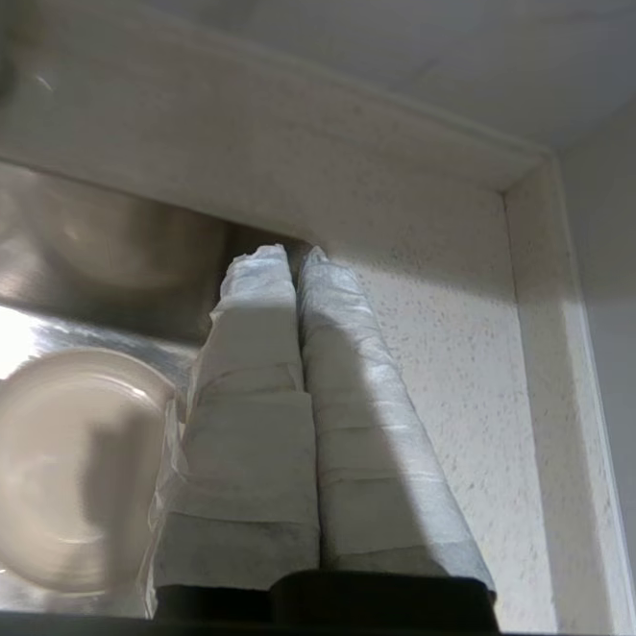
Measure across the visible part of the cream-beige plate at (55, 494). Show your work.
True span: about 19.0 cm
Edges: (40, 585), (80, 350)
Apparent span = sqrt((80 - 40)^2 + (585 - 350)^2) = 238 px
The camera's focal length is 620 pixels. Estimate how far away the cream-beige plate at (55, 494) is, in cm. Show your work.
Depth = focal length * true span / apparent span = 620 * 19.0 / 238 = 49.5 cm
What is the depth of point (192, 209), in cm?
39.9
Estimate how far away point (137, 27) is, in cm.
38.7
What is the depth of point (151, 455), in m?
0.541
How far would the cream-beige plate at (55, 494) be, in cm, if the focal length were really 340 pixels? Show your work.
Depth = focal length * true span / apparent span = 340 * 19.0 / 238 = 27.1 cm
